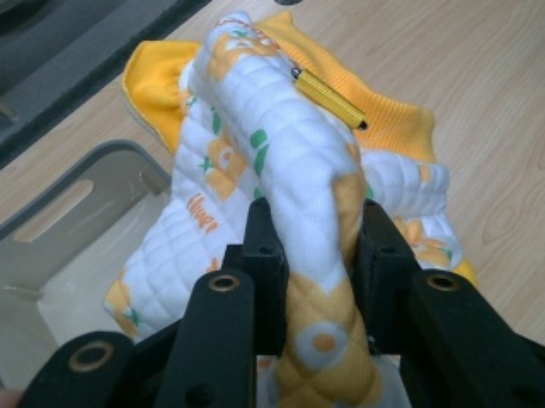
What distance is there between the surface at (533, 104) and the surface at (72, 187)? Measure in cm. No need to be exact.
47
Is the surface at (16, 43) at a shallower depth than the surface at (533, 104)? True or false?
false
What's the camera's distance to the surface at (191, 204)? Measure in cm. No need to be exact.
14
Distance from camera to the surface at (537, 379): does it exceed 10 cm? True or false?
false
